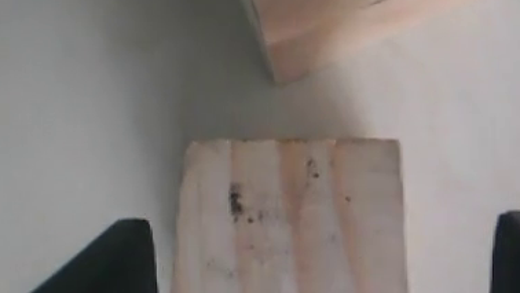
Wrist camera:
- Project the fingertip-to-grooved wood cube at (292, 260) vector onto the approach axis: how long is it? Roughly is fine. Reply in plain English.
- Ignoring sideways offset, the grooved wood cube at (292, 260) is ahead of the fingertips along the gripper's axis by 2 centimeters.
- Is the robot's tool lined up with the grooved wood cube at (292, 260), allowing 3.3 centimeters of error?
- yep
